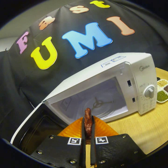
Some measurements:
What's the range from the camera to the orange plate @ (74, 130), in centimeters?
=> 8.4 centimeters.
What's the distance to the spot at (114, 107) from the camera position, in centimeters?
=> 28.2 centimeters.
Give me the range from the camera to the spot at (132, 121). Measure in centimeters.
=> 20.8 centimeters.
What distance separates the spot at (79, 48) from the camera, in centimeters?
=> 54.8 centimeters.
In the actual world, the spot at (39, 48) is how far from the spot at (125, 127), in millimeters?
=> 928 millimeters.
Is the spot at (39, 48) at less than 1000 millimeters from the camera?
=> Yep.
